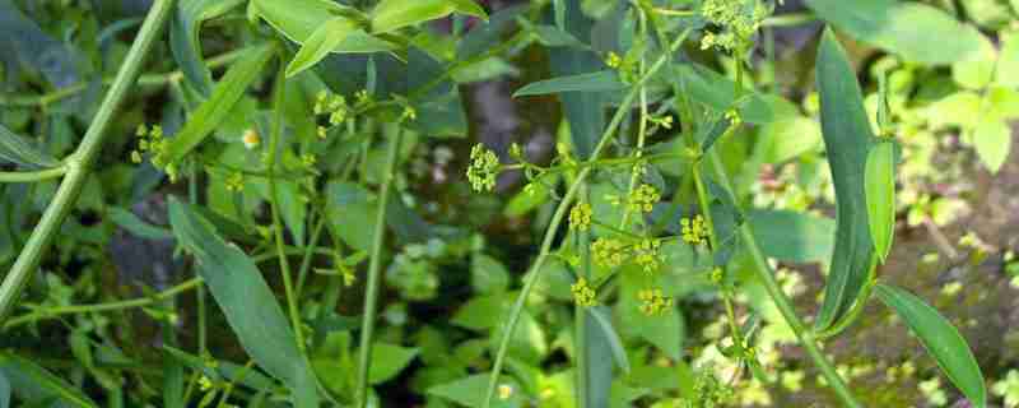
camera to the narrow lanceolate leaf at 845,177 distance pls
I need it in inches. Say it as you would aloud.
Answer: fifteen inches
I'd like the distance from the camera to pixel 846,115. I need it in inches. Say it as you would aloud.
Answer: fifteen inches
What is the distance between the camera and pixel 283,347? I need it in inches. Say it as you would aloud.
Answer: fifteen inches
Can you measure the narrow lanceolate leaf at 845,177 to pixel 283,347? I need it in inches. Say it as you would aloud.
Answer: five inches
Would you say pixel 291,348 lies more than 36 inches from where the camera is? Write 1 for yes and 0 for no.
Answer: 0
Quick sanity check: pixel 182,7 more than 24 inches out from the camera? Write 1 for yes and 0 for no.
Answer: 0
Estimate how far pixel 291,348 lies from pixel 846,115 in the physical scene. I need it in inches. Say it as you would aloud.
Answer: five inches
